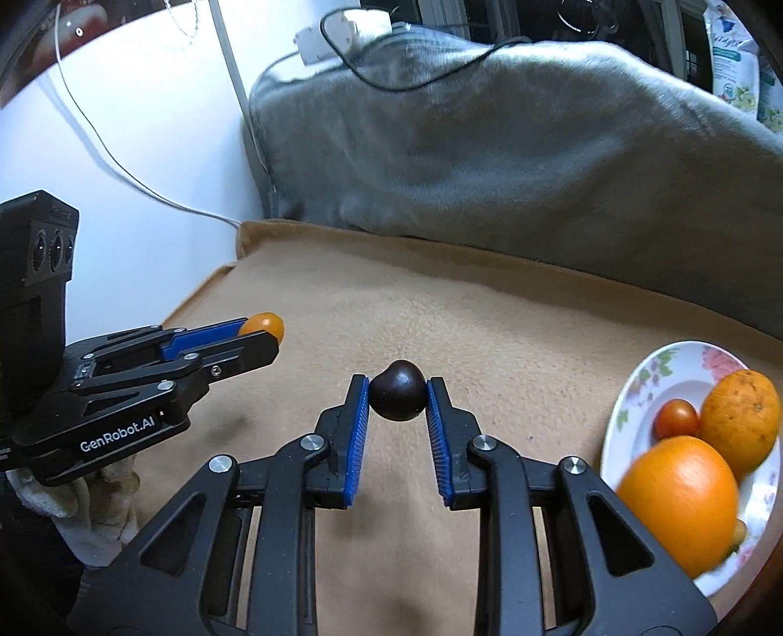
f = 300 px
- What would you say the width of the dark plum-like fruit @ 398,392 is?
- about 1.0 inches
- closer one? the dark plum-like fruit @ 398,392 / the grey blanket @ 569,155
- the dark plum-like fruit
